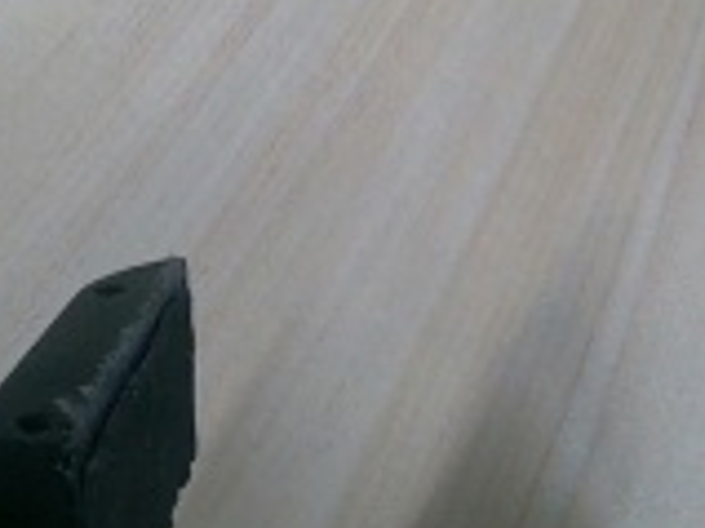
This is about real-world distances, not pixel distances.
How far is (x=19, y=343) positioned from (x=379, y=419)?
47mm

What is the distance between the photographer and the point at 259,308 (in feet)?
0.424

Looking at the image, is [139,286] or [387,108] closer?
[139,286]

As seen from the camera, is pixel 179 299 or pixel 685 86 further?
pixel 685 86

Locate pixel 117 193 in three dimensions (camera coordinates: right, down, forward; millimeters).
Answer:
(-32, -10, 133)

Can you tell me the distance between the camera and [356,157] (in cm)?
14.0

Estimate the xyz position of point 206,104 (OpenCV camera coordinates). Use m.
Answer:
(-0.021, -0.023, 0.140)

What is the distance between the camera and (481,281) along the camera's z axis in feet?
0.442

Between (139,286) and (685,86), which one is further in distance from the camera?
(685,86)

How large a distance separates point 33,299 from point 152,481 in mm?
51

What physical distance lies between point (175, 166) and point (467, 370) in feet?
0.162

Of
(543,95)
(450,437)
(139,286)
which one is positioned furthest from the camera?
(543,95)

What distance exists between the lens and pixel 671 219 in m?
0.142

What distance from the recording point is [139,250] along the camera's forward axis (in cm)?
13.0

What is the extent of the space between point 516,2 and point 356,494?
0.082 metres

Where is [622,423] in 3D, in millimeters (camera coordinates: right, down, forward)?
(37, 22, 129)

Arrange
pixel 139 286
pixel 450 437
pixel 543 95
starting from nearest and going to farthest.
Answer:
1. pixel 139 286
2. pixel 450 437
3. pixel 543 95

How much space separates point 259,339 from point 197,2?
0.177 feet

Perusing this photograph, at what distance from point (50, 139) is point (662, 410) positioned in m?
0.092

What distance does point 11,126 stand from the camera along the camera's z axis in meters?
0.135

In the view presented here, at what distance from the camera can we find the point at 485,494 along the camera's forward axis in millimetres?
123

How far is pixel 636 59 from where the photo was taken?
15.2 cm

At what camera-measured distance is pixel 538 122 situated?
5.74 inches
